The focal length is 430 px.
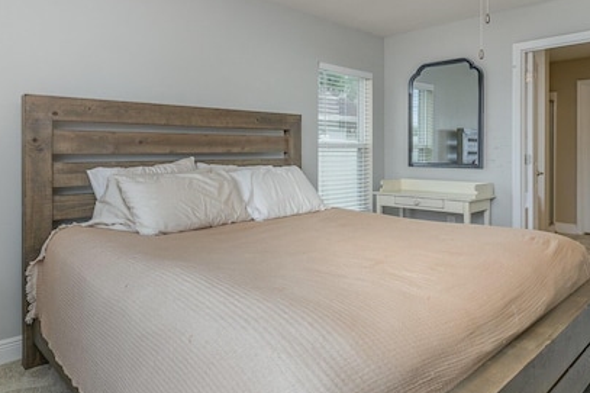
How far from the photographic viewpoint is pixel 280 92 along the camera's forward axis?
3.76m

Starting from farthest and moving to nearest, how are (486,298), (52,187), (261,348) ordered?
(52,187) > (486,298) > (261,348)

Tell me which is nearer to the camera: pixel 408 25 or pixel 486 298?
pixel 486 298

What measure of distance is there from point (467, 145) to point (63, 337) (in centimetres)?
387

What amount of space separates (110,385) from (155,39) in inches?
90.6

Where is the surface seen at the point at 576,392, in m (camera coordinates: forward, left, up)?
(1.68, -1.00, -0.69)

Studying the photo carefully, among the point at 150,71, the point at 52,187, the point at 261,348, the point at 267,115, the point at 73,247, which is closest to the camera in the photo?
the point at 261,348

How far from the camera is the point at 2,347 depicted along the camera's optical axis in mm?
2379

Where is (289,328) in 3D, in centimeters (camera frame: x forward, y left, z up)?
(103, 2, -30)

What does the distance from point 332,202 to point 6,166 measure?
2.93 meters

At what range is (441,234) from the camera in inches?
89.2

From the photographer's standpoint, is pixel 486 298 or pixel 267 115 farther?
pixel 267 115

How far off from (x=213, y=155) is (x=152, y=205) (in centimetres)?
104

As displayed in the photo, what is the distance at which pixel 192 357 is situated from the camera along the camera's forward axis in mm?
1072

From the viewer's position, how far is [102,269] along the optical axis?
5.42 ft

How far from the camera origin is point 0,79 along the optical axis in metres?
2.24

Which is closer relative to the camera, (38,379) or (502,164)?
(38,379)

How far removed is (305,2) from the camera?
3.60 m

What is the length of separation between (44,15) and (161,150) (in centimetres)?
108

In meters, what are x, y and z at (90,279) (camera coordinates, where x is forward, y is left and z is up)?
(1.65, 0.79, -0.32)

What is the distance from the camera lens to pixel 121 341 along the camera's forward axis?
135 cm

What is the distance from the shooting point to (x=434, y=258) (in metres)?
1.74

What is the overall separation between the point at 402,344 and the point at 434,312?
0.21 meters
